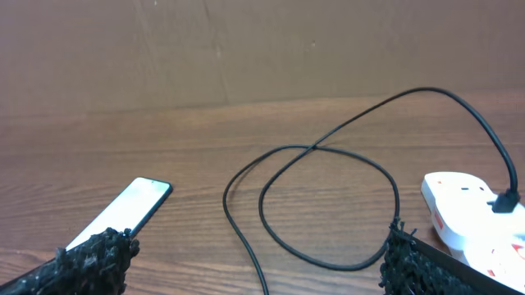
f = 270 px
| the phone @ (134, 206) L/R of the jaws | left |
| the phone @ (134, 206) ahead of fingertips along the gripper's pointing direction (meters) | 0.238 |
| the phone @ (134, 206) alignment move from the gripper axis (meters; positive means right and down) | -0.183, 0.165 |
